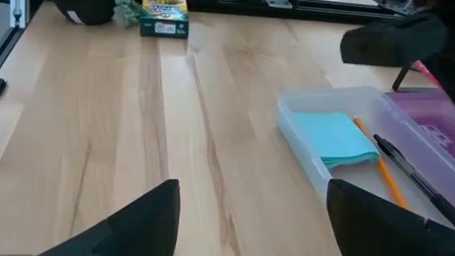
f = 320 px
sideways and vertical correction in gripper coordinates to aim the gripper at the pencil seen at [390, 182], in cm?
14.8 centimeters right, 9.0 centimeters down

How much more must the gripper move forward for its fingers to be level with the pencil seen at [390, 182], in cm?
16.9 centimeters

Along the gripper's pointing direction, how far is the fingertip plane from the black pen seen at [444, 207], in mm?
144 millimeters

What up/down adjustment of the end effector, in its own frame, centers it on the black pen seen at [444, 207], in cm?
10.2 centimeters down

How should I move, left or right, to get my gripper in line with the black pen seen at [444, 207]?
Right

